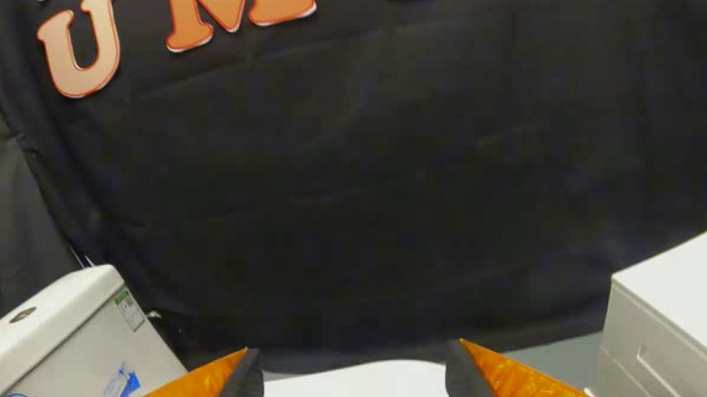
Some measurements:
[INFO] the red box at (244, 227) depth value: Red box not found
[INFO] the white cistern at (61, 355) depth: 355 mm
